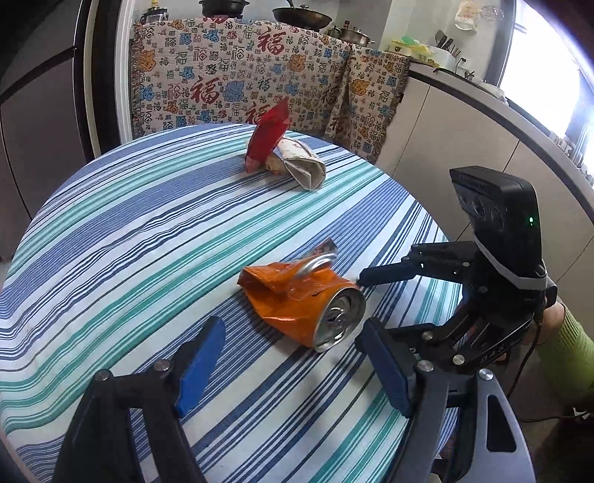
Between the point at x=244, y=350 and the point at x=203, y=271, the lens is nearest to the point at x=244, y=350.
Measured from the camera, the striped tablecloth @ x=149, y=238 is 7.8 in away.
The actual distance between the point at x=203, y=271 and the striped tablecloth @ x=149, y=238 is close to 2.9 in.
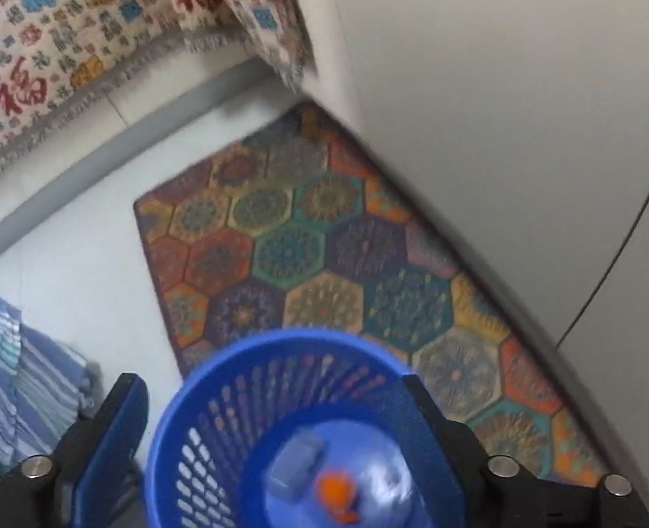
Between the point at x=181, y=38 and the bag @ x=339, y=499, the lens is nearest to the bag @ x=339, y=499.
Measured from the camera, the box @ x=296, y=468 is 19.1 in away.
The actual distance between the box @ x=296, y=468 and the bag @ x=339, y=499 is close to 3.2 in.
